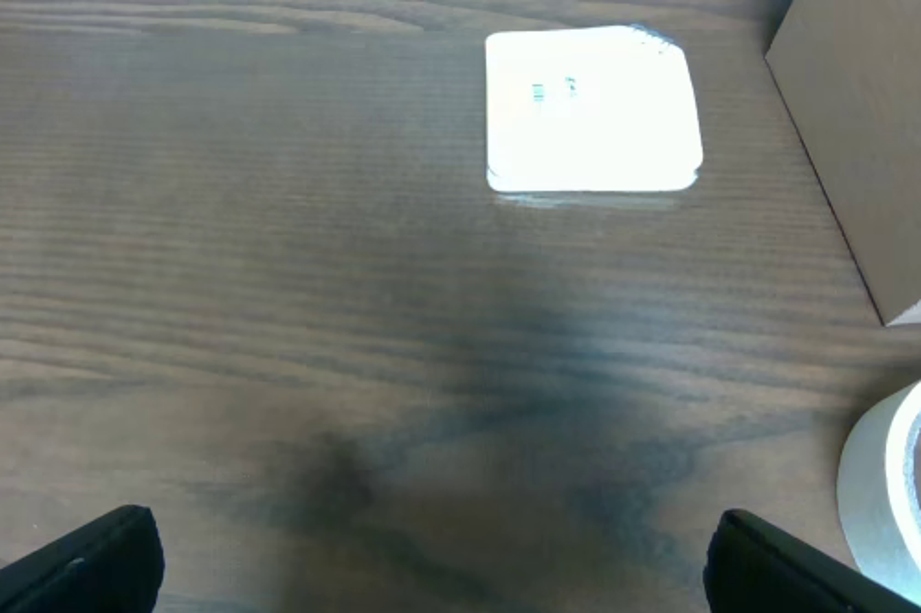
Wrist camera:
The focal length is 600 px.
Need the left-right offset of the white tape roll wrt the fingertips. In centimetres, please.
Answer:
Right 12.4 centimetres
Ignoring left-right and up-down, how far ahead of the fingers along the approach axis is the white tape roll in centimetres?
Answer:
4.4 centimetres
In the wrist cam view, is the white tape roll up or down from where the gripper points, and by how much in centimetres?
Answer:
Down 4.8 centimetres
